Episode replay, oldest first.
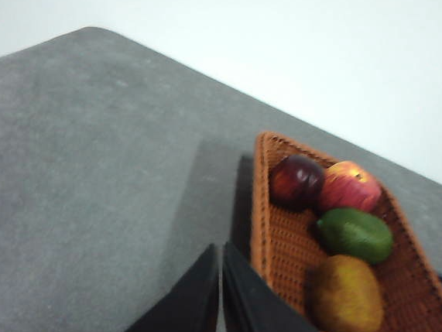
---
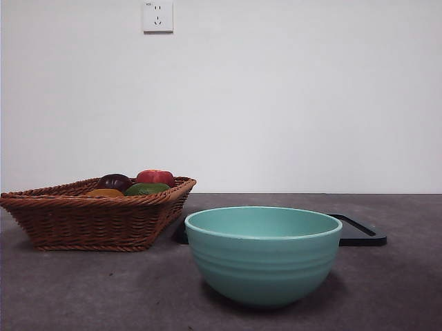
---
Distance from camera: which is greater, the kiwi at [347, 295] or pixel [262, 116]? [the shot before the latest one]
pixel [262, 116]
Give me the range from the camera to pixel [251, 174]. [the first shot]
0.47 m
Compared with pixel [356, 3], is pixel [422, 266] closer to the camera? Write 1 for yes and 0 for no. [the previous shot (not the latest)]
1
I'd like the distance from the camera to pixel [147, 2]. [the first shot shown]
0.65 m
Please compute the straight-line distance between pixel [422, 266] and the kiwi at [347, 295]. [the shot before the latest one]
0.13 m
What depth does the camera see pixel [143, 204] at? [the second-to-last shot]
0.34 m
